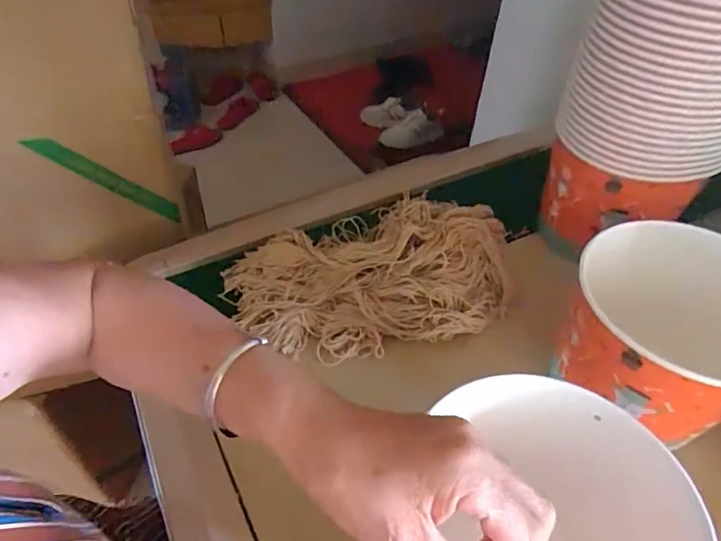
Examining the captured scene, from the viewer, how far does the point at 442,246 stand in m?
0.56

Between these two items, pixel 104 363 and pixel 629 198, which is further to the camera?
pixel 629 198

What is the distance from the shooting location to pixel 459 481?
0.756 feet

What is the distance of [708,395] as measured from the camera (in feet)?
1.24

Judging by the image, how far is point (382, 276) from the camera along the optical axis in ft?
1.78

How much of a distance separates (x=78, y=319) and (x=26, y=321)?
3.1 centimetres

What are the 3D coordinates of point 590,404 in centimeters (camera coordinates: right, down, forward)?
(14.9, 8.7, 35.0)

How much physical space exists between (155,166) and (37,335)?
0.45 metres

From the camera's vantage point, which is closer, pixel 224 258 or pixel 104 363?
pixel 104 363

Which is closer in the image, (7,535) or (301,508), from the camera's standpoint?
(7,535)

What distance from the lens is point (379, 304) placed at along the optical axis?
524mm

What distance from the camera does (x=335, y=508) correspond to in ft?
0.79

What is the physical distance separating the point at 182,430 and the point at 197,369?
0.15m

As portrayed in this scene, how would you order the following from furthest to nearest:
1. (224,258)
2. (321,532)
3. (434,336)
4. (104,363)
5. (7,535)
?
(224,258) → (434,336) → (321,532) → (104,363) → (7,535)

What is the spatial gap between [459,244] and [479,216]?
0.200 feet

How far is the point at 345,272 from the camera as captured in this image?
1.785 ft

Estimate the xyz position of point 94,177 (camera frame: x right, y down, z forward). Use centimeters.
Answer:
(-31.6, -11.0, 60.3)

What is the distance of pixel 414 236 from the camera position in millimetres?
571

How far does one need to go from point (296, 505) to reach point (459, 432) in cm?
22.6

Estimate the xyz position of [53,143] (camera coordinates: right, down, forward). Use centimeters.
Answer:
(-34.0, -14.0, 56.0)

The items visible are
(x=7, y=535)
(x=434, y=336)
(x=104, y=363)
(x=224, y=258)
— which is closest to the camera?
(x=7, y=535)

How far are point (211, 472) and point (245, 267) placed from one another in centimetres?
23.5

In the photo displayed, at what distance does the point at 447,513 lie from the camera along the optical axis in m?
0.24
